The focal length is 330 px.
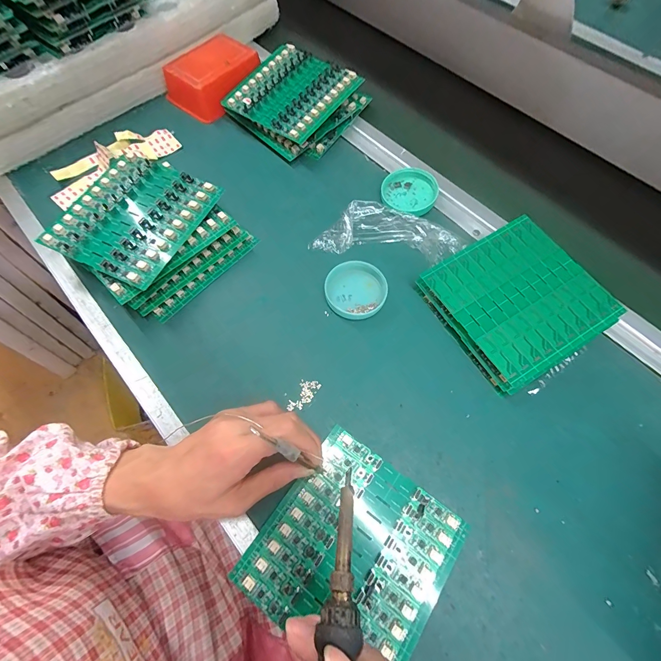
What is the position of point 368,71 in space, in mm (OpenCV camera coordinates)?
(69, -469, 592)

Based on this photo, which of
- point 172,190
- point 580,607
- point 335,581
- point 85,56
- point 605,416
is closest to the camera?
point 335,581

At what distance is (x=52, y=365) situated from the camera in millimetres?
1020

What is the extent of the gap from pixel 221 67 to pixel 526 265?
0.47 metres

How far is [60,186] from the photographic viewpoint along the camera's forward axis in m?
0.41

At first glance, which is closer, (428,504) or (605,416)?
(428,504)

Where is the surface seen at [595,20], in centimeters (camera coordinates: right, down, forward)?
(49.7, -58.0, 61.2)

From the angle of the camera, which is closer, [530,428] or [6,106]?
[530,428]

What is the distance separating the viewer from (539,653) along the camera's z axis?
0.775ft

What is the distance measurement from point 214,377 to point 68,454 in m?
0.12

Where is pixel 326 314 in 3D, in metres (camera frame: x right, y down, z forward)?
(-0.004, -0.017, 0.342)

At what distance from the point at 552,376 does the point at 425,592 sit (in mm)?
220

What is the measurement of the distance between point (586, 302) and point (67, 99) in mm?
639

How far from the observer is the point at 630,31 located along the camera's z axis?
0.60m

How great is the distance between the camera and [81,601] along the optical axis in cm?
22.9

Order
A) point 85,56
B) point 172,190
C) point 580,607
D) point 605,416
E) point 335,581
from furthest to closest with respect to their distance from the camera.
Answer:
point 85,56 → point 172,190 → point 605,416 → point 580,607 → point 335,581

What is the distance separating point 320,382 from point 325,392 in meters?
0.01

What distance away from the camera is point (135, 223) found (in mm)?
335

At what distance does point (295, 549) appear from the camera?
0.26 meters

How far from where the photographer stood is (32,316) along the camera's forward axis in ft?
2.83

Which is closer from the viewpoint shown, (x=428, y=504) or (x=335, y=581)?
(x=335, y=581)

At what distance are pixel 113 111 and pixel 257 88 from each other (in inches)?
8.13

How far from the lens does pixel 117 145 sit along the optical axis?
0.42 metres
